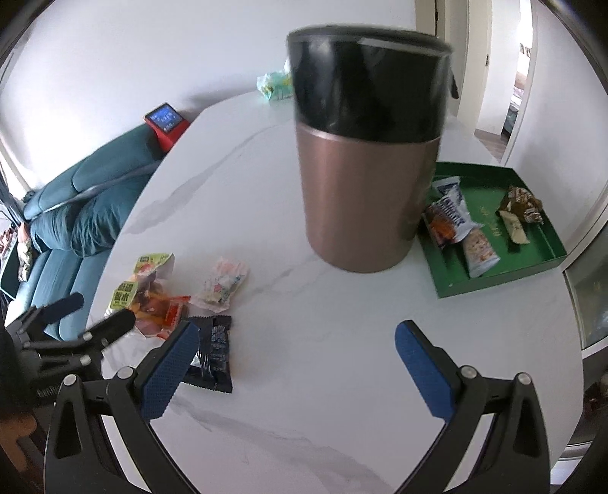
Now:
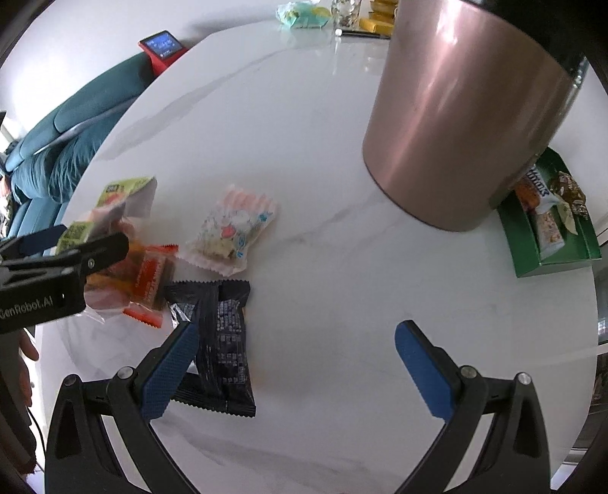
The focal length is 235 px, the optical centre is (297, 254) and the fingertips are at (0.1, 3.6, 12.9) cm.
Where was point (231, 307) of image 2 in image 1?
[220, 329]
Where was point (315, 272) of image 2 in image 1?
[269, 308]
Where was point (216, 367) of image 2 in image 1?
[211, 362]
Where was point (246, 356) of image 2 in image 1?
[228, 357]
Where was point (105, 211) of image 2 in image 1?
[143, 275]
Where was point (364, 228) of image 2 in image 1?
[301, 280]
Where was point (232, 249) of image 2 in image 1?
[220, 298]
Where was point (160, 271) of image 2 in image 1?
[179, 311]
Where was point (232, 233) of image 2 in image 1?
[220, 288]
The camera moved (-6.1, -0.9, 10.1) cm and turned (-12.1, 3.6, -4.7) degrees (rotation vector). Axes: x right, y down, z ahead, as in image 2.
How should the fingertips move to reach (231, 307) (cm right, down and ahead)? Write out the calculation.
Same point in image 1: (220, 329)
Lens distortion: too large to triangulate
Estimated depth ≈ 13.1 cm
Right of the camera ≈ -3.9 cm
Down from the camera ≈ 3.1 cm
Offset = (right, down, depth) - fingertips = (-3.9, 3.1, 13.1) - (0.1, 3.6, 12.9) = (-4.0, -0.5, 0.2) cm
Between the fingers? maybe
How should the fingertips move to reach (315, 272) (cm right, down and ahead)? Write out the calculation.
Same point in image 1: (269, 308)
Lens distortion: small
Corrected for the turn = (269, 308) rotated by (12.1, -3.6, 4.7) degrees = (252, 255)
Shift in x = 252 - 315 = -63 px
Pixels from centre = 252 - 297 = -45 px
Depth = (focal length × move right - pixels from centre × move ahead) / shift = (235 × (-6.1) - (-45) × 10.1) / (-63) = (-1433.5 - (-454.5)) / (-63) = -979 / (-63) = 15.5 cm
Right of the camera = (x - centre x) × depth / focal length = (315 - 297) × 15.5 / 235 = 1.2 cm
Down from the camera = (y - centre y) × depth / focal length = (272 - 254) × 15.5 / 235 = 1.2 cm
Offset = (right, down, depth) - fingertips = (1.2, 1.2, 15.5) - (0.1, 3.6, 12.9) = (1.1, -2.4, 2.6) cm
Between the fingers? no
